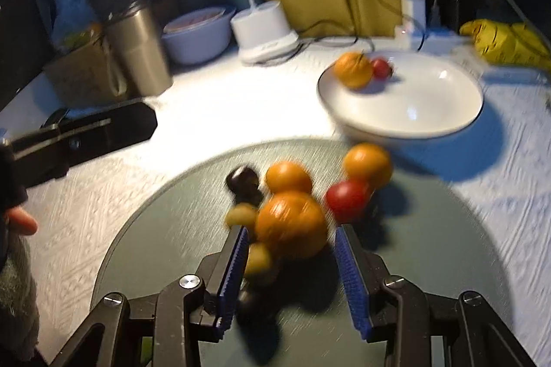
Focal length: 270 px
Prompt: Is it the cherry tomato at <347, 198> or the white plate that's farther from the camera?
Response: the white plate

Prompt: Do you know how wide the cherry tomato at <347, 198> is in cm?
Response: around 2.8 centimetres

